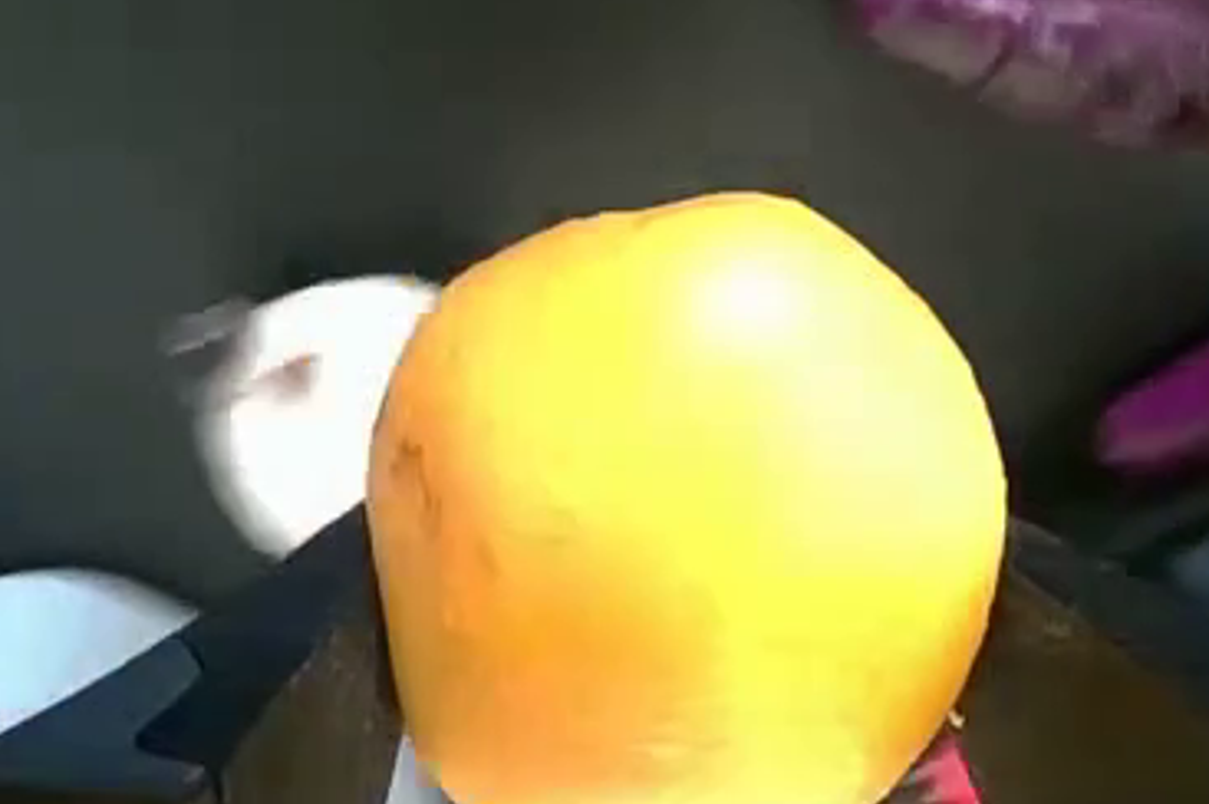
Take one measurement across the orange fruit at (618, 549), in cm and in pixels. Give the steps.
True span ≈ 5.0 cm
Edges: (381, 589), (1005, 485)
Apparent span = √((1005 − 381)² + (589 − 485)²) = 633 px
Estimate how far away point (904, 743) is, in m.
0.08
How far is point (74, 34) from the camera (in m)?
0.15
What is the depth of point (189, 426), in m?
0.20
